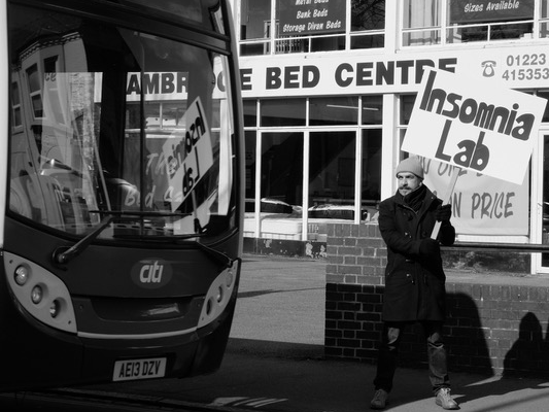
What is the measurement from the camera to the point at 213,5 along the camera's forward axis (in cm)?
766

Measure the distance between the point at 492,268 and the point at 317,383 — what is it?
1112 centimetres

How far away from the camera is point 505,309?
31.4ft

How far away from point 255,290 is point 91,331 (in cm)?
1016

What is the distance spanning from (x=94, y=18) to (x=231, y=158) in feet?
4.94

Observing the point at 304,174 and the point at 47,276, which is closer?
the point at 47,276

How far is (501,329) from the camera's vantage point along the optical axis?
955 cm

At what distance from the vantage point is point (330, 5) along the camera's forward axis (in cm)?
2253

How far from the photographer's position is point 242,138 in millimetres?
7800

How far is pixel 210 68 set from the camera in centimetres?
758

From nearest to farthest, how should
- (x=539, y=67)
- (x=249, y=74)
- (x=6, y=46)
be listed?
1. (x=6, y=46)
2. (x=539, y=67)
3. (x=249, y=74)

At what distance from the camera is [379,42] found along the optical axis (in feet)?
72.0

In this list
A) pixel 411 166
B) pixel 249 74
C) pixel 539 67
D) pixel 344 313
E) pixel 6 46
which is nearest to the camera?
pixel 6 46

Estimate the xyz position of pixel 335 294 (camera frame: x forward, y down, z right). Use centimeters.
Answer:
(1030, 81, 56)

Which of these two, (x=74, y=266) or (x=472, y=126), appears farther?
(x=472, y=126)

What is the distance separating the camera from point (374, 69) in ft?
71.1

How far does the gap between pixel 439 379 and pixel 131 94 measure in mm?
3133

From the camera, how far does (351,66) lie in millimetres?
21953

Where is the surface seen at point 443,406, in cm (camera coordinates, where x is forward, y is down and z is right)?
(822, 146, 123)

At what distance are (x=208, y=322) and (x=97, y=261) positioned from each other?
1.14 metres

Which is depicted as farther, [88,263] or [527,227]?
[527,227]

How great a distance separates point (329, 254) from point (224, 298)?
2935mm

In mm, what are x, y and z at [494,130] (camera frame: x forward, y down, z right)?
(8691, -584, 1700)
